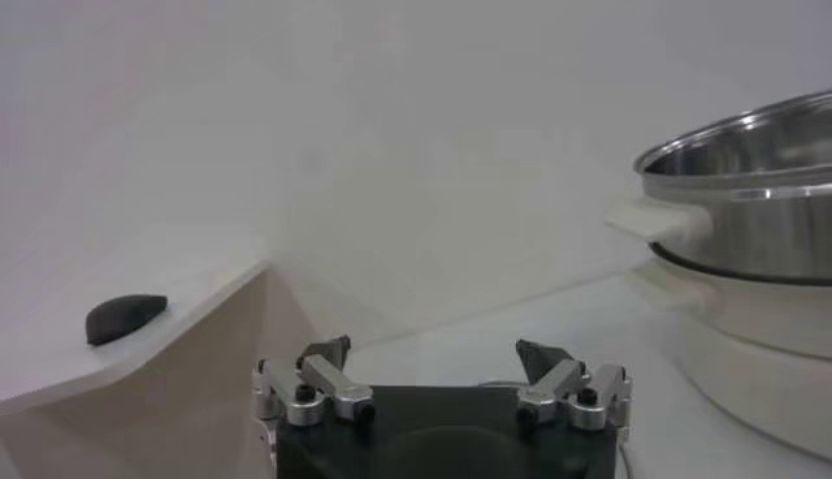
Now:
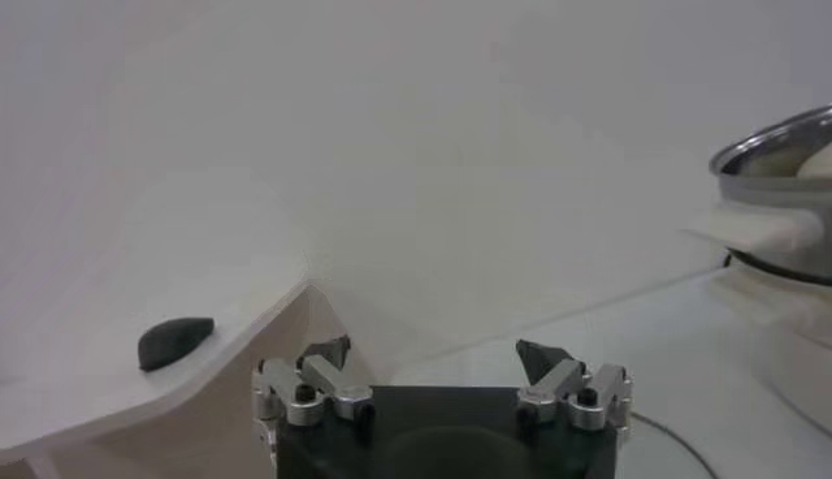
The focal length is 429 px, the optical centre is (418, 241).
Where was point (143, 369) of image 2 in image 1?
[91, 343]
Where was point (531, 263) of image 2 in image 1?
[482, 251]
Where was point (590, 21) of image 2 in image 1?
[545, 20]
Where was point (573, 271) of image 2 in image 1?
[523, 260]
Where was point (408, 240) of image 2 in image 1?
[365, 225]
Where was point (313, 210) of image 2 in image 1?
[272, 192]
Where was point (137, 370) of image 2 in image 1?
[84, 344]
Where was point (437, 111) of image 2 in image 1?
[396, 100]
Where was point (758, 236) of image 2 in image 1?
[659, 229]
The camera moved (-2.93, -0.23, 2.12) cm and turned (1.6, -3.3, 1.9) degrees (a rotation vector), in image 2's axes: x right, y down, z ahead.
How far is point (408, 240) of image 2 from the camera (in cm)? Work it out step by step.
Same point in image 1: (365, 225)
Lens distortion: small
Corrected for the turn = (365, 225) rotated by (-1.6, 3.3, -1.9) degrees = (390, 238)
Shift in x = 390 - 408 = -18 px
Pixels from centre = 390 - 418 = -28 px
Depth = (focal length * move right - pixels from centre * move ahead) / shift = (429 * (-2.93) - (-28) * 2.12) / (-18) = (-1256.97 - (-59.36)) / (-18) = -1197.61 / (-18) = 66.5 cm
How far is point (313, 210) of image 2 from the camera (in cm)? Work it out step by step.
Same point in image 1: (272, 192)
Lens distortion: small
Corrected for the turn = (272, 192) rotated by (-1.6, 3.3, -1.9) degrees = (298, 209)
Shift in x = 298 - 313 = -15 px
Pixels from centre = 298 - 418 = -120 px
Depth = (focal length * move right - pixels from centre * move ahead) / shift = (429 * (-2.93) - (-120) * 2.12) / (-15) = (-1256.97 - (-254.4)) / (-15) = -1002.57 / (-15) = 66.8 cm
